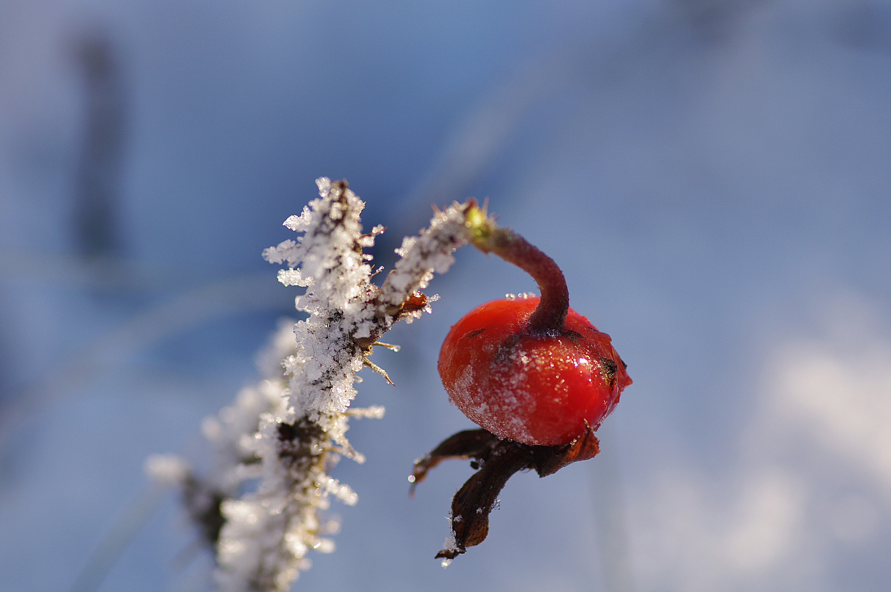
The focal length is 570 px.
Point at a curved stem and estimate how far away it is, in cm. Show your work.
Location: (529, 264)
Edge pixels: (473, 205), (565, 319)
Size in pixels = √((565 - 473)² + (319 - 205)²) = 146 px
Actual size ≈ 1.0 cm
Depth = focal length × actual size / size in pixels = 570 × 1.0 / 146 = 3.9 cm
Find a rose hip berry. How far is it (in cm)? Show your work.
Location: (520, 385)
Edge pixels: (480, 542), (547, 256)
Size in pixels = √((547 - 480)² + (542 - 256)²) = 294 px
Actual size ≈ 2.3 cm
Depth = focal length × actual size / size in pixels = 570 × 2.3 / 294 = 4.5 cm
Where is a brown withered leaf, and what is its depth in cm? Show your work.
Location: (493, 474)
Edge pixels: (413, 494), (589, 428)
Size in pixels = √((589 - 413)² + (494 - 428)²) = 188 px
Actual size ≈ 1.6 cm
Depth = focal length × actual size / size in pixels = 570 × 1.6 / 188 = 4.9 cm
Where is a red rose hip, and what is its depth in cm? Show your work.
Location: (530, 373)
Edge pixels: (439, 352), (618, 394)
Size in pixels = √((618 - 439)² + (394 - 352)²) = 184 px
Actual size ≈ 1.4 cm
Depth = focal length × actual size / size in pixels = 570 × 1.4 / 184 = 4.3 cm
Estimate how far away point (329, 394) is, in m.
0.05
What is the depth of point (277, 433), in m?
0.06
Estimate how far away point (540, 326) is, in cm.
4.4
